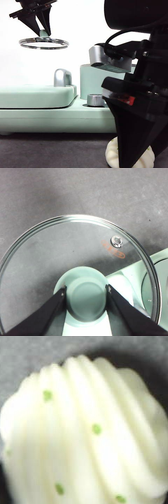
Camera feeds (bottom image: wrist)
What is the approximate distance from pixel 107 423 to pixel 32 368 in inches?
1.72

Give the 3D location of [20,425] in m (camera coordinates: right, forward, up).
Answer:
(-0.017, 0.101, -0.002)

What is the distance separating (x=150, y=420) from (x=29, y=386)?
1.41 inches

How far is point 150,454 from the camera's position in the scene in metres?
0.091

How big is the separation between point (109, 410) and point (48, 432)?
0.017m

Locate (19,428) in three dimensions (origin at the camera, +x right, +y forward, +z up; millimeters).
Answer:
(-18, 101, -2)

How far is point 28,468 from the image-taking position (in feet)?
0.318

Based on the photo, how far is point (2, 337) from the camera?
0.122 metres

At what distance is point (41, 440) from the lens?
9.6cm

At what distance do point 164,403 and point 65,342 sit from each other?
38 millimetres

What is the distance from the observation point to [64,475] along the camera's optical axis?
9.2 cm

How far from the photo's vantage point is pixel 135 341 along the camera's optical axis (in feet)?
0.382

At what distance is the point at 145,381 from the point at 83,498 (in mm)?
47

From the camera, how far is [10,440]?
0.103 meters

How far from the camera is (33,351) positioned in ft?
0.400

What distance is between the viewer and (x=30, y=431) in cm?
9.8

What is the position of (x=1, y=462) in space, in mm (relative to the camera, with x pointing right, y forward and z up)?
(-26, 116, -13)
